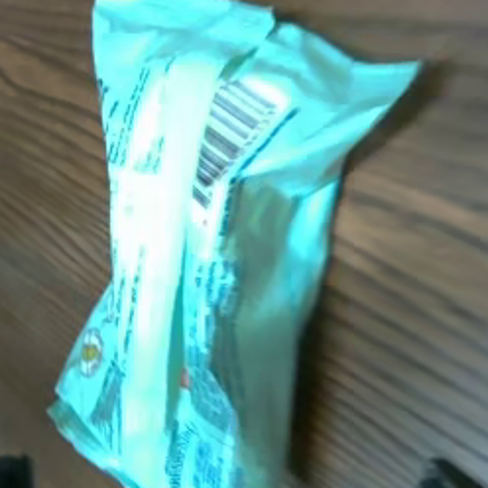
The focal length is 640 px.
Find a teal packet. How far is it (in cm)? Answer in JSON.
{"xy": [243, 105], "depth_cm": 12.0}
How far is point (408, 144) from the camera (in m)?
0.128
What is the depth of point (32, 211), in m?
0.225
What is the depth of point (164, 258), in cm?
13.6
